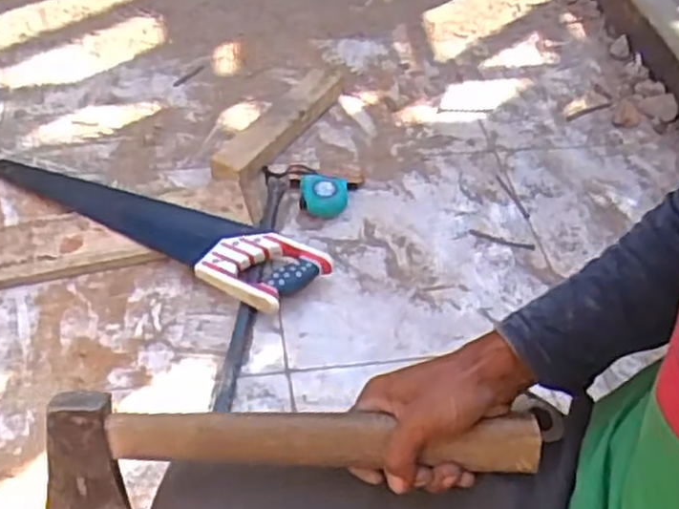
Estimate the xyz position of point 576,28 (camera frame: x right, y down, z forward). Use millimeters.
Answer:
(483, -462, 1558)

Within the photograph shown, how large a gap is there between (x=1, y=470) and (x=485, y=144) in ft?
2.890

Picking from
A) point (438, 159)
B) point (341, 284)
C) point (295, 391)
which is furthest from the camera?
point (438, 159)

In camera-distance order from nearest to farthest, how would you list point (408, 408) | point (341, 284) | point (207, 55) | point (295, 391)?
point (408, 408) → point (295, 391) → point (341, 284) → point (207, 55)

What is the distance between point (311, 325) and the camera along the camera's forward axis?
100.0cm

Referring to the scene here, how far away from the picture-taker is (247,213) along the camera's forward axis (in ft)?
3.619

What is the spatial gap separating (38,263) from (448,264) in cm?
56.6

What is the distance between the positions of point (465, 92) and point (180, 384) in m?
0.771

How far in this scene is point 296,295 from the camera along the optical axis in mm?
1022

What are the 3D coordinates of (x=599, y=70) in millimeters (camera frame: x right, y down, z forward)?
(493, -350, 1450)

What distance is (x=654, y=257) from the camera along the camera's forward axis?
1.654 ft

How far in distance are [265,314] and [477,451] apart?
1.659 ft

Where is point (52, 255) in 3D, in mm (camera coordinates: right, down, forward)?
(-389, 1, 1022)

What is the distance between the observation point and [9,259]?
1.019m

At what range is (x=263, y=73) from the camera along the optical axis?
4.568 ft

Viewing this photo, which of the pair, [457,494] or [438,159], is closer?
[457,494]

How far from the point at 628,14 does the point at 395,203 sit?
0.749 meters

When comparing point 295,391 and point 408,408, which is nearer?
point 408,408

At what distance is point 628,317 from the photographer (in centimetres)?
50.7

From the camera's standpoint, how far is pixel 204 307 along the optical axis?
3.316 feet

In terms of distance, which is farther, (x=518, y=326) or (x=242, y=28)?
(x=242, y=28)

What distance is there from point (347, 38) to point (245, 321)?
28.15 inches

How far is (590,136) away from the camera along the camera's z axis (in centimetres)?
133.2
